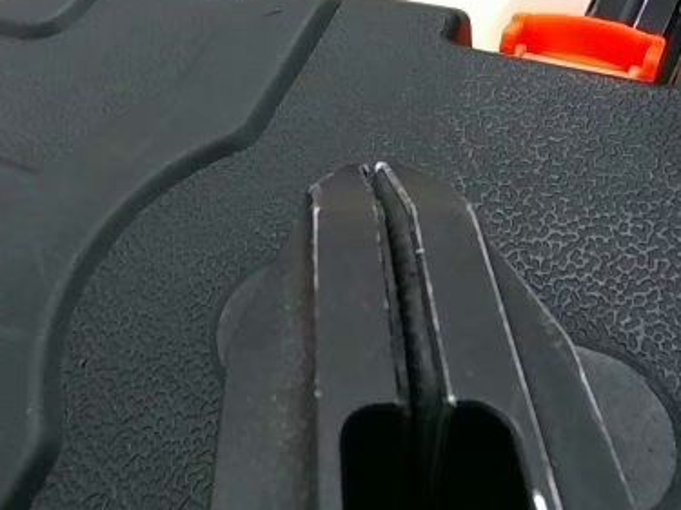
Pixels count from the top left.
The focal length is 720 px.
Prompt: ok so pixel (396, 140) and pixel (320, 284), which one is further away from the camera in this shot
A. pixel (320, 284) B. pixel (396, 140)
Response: B

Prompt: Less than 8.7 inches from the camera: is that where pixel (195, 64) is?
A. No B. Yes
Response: B

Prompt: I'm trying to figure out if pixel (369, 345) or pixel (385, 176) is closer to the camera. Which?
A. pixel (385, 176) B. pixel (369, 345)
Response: B

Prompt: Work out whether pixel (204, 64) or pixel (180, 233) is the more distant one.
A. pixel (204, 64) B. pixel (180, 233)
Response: A

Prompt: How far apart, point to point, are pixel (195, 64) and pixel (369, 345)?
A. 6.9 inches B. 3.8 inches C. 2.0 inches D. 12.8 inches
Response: B

